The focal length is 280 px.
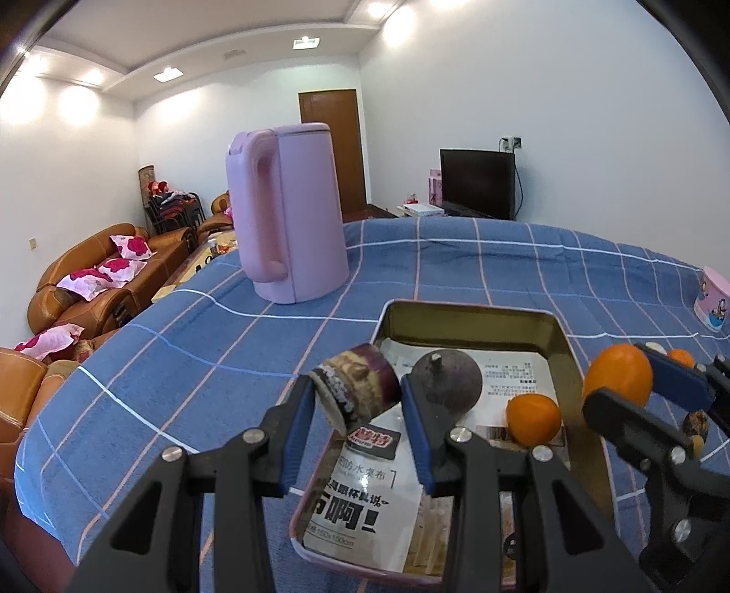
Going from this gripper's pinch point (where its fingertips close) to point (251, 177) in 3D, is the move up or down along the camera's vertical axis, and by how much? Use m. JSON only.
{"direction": "up", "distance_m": 0.155}

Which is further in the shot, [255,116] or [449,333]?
[255,116]

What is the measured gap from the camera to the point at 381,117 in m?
2.941

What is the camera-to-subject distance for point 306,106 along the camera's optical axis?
3193 millimetres

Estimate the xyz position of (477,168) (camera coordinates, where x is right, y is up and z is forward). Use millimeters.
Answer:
(771, 919, 1497)

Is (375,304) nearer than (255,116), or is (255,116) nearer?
(375,304)

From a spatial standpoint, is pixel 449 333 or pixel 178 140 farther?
pixel 178 140

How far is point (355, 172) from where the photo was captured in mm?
3886

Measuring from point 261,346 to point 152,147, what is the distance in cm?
457.1

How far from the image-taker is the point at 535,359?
205 millimetres

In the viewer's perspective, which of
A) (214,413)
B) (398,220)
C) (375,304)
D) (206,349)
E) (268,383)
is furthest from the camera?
(398,220)

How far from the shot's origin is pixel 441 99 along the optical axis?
175.1 centimetres

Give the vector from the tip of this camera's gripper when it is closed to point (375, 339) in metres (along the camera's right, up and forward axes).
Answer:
(0.013, 0.016, 0.062)

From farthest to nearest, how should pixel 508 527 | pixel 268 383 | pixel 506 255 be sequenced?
pixel 506 255
pixel 268 383
pixel 508 527

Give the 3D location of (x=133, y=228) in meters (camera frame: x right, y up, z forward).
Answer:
(-2.626, 0.981, 2.395)

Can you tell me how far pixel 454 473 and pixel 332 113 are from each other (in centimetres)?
443.6

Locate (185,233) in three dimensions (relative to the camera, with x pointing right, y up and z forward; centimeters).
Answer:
(-199.3, 91.2, 269.9)

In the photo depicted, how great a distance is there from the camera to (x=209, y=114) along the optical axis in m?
2.828

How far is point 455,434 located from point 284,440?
52mm

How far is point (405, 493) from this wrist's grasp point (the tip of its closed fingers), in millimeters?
73

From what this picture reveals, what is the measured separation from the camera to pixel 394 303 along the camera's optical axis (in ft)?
0.754

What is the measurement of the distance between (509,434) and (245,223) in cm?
27.6

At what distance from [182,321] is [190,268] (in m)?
1.606

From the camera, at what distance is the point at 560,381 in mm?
163

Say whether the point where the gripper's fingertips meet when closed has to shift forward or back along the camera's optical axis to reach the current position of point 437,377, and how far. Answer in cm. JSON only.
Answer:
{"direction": "forward", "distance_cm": 2.6}

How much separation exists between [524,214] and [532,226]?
53.63 inches

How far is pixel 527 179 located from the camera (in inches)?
50.59
